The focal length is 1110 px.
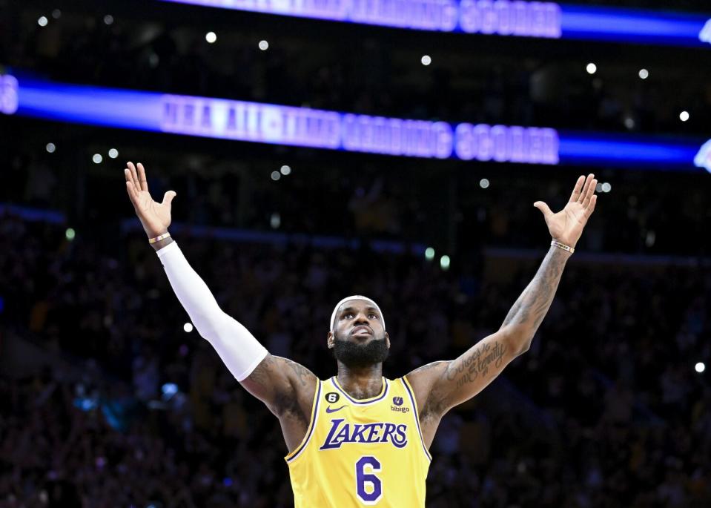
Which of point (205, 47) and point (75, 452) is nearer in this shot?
point (75, 452)

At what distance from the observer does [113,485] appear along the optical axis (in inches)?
554

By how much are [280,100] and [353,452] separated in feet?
60.6

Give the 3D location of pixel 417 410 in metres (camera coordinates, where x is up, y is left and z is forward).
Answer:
(-0.77, -0.30, 5.45)

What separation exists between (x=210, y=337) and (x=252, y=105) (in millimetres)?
17848

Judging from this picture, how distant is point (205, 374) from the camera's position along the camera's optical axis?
56.7ft

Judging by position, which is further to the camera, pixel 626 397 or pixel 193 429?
pixel 626 397

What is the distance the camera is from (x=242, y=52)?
83.3 feet

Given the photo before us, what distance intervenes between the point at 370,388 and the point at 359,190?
758 inches

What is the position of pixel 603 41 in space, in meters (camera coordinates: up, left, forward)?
(5.03, -5.85, 26.31)

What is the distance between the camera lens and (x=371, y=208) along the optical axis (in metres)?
24.3

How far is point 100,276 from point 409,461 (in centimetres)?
1417

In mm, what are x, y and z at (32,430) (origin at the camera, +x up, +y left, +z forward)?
(-2313, 4228, 14594)

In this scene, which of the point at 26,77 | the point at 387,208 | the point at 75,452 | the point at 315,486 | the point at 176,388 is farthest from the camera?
the point at 387,208

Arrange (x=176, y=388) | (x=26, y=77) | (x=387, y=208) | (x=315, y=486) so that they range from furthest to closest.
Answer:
1. (x=387, y=208)
2. (x=26, y=77)
3. (x=176, y=388)
4. (x=315, y=486)

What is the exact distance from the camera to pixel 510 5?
25156 millimetres

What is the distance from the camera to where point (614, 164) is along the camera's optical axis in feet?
85.1

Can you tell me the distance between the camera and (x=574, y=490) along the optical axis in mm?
17562

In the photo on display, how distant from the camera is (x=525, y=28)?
2530cm

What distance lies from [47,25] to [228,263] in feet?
20.9

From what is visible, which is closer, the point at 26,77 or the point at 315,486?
the point at 315,486

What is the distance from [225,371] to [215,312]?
1248 centimetres

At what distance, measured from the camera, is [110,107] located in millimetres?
21500
